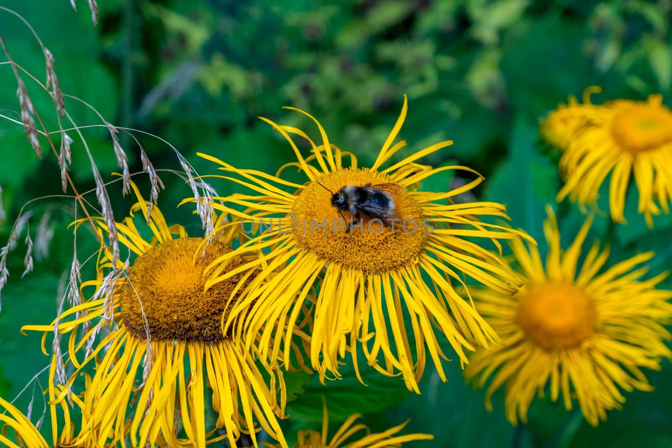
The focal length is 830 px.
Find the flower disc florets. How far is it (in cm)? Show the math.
Position in the image: (364, 233)
Edge pixels: (292, 208), (425, 241)
Span in the image = sqrt((425 - 292)^2 + (241 - 208)^2) = 137 px
Actual span ≈ 3.1 cm
Depth = focal length * actual span / span in the image = 830 * 3.1 / 137 = 18.8 cm
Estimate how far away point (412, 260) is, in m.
0.185
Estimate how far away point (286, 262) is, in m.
0.187
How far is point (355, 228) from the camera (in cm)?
18.8
